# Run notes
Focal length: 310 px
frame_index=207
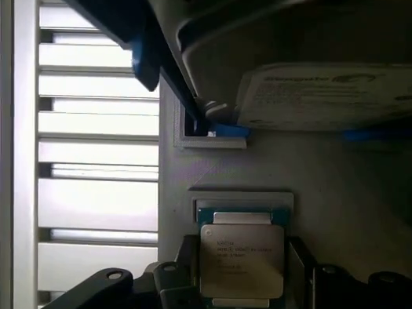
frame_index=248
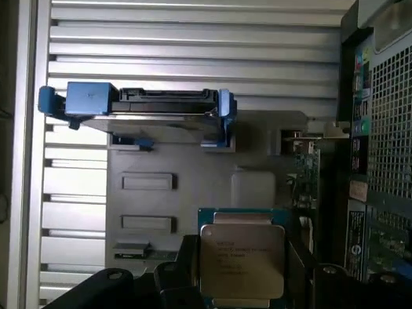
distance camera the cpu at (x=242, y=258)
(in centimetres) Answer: The camera is 13.3 cm from the cpu at (x=242, y=258).
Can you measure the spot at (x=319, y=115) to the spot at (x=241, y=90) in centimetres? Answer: roughly 9.1 cm
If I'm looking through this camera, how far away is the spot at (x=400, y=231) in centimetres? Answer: The depth is 21.9 cm.
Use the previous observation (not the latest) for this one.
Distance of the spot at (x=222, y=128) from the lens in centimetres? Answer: It's about 16.0 cm away.
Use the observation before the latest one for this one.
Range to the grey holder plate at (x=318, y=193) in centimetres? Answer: That's 17.2 cm.
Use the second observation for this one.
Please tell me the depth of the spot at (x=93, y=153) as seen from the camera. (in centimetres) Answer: I'd estimate 35.2 cm.
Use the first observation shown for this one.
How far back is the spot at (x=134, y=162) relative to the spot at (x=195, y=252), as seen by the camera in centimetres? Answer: I'd say 5.1 cm.
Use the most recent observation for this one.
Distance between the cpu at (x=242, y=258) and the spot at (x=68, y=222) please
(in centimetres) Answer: I'd say 28.0 cm.
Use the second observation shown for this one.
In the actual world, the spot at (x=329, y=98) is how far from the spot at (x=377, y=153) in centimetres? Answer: approx 9.7 cm
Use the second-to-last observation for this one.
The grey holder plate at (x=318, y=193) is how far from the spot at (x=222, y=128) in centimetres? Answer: That's roughly 6.6 cm.
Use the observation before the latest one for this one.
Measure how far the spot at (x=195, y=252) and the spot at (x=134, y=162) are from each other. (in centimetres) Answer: Approximately 7.5 cm.
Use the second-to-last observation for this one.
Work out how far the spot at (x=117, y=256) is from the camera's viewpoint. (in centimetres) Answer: It's 18.9 cm away.
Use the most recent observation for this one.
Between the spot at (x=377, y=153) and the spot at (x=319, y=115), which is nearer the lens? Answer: The nearer one is the spot at (x=377, y=153).
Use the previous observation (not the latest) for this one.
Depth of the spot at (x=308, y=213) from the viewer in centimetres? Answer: 17.3 cm.
